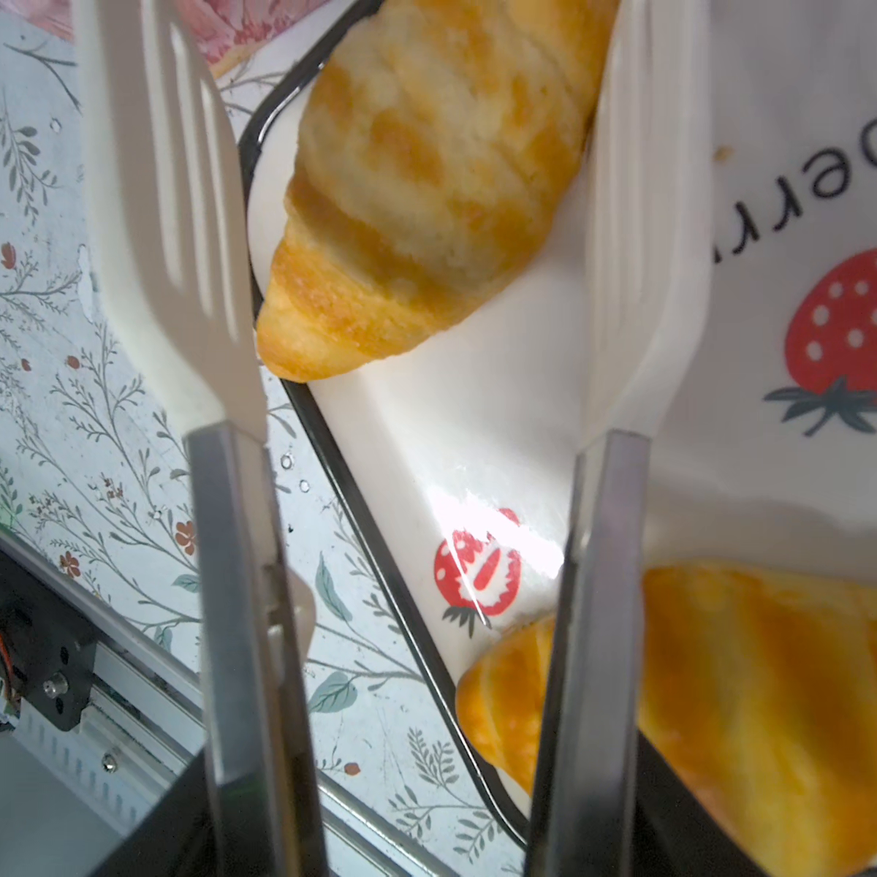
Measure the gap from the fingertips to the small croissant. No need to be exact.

10 centimeters in a straight line.

